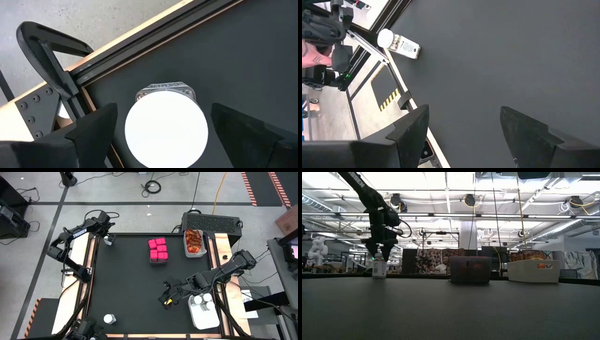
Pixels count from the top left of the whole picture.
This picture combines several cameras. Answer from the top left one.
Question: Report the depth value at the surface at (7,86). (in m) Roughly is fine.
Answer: Approximately 1.11m

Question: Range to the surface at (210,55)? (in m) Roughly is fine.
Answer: Approximately 0.17m

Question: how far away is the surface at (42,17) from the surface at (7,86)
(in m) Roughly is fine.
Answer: Approximately 0.57m

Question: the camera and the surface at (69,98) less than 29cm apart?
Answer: Yep

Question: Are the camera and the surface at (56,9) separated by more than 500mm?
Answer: Yep

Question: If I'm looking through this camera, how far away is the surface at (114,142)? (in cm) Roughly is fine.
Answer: Approximately 19cm

